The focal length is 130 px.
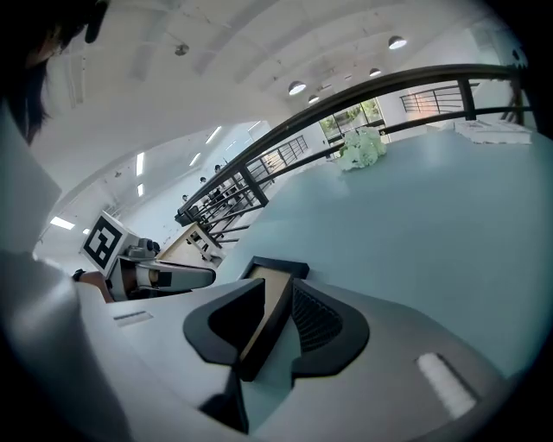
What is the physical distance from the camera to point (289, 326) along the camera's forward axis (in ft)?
0.37

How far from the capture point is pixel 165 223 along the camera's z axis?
14.031ft

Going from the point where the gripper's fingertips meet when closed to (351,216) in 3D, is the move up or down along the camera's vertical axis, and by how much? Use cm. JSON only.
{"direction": "up", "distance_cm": 5.0}

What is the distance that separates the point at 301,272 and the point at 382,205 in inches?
6.42

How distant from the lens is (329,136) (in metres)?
5.17

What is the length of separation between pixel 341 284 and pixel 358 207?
140 millimetres

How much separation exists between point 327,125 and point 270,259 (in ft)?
21.41

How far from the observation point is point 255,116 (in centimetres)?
349.1

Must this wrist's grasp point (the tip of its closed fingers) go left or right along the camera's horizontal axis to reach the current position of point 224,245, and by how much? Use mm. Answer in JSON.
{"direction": "left", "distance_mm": 836}

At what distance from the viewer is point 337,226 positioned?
198 mm

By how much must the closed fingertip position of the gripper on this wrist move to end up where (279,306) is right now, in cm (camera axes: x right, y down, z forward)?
(1.0, 5.1, 2.2)

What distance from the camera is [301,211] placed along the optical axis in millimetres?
301

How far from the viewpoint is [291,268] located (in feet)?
0.55

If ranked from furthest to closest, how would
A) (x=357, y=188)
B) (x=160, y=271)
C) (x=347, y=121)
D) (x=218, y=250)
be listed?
(x=347, y=121), (x=218, y=250), (x=357, y=188), (x=160, y=271)

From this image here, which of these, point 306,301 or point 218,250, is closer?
point 306,301

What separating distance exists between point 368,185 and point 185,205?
6.461ft

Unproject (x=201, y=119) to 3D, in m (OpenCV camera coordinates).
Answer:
(-1.525, -1.938, 2.086)

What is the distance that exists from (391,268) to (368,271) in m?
0.03

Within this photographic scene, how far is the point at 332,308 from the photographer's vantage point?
0.06 meters

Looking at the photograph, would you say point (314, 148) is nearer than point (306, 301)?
No

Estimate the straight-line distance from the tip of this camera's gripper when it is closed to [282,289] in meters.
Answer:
0.06

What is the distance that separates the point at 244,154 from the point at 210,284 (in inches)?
30.27

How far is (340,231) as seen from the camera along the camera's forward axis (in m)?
0.19

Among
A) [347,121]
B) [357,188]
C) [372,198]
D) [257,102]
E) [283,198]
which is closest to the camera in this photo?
[372,198]

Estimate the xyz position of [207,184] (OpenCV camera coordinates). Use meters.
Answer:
(-0.630, -0.277, 1.097)

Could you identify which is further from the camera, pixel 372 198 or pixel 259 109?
pixel 259 109

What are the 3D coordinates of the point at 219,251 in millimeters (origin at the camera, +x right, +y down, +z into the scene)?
(-730, 472, 1539)
